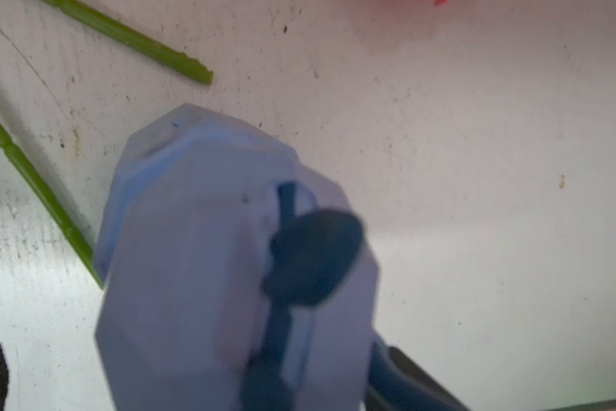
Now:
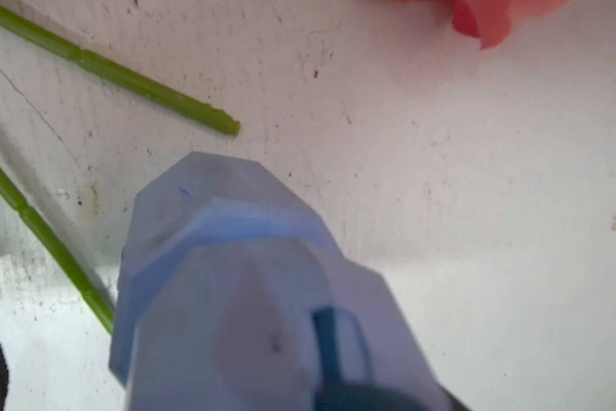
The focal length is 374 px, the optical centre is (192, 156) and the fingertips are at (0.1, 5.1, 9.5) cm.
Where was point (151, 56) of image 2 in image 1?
[131, 7]
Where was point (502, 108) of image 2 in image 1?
[458, 67]
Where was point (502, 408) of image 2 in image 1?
[458, 355]
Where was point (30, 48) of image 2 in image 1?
out of view
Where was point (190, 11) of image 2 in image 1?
out of view
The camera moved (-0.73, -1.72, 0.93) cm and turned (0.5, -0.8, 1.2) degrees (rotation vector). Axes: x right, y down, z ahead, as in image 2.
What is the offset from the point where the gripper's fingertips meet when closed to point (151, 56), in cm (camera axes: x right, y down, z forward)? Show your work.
Match in image 1: (131, 7)
Lens distortion: small, but non-square pixels can throw off triangulation
Estimated depth ≈ 12.6 cm
Right of the camera ≈ -1.4 cm
Down from the camera ≈ -3.1 cm
From the fingertips = (right, down, depth) − fingertips = (-1.4, -3.1, 12.6) − (0.1, 5.1, 9.5) = (-1.5, -8.2, 3.1) cm
If I closed now, would that point be between the fingertips? no
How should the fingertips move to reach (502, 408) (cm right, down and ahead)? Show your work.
Match in image 1: (458, 355)
Lens distortion: small
Corrected for the turn = (458, 355) rotated by (-0.5, 0.8, -1.2) degrees = (471, 356)
Parallax in y = 356 − 408 = -52 px
Pixels from centre = 356 − 156 = 200 px
Depth = (focal length × move down − pixels from centre × move ahead) ÷ parallax = (374 × (-1.72) − 200 × 0.93) ÷ (-52) = (-643.28 − 186) ÷ (-52) = -829.28 ÷ (-52) = 15.9 cm
Right of the camera ≈ 13.3 cm
Down from the camera ≈ 10.0 cm
From the fingertips = (right, down, depth) − fingertips = (13.3, 10.0, 15.9) − (0.1, 5.1, 9.5) = (13.2, 4.9, 6.4) cm
If I closed now, would that point be between the fingertips? no
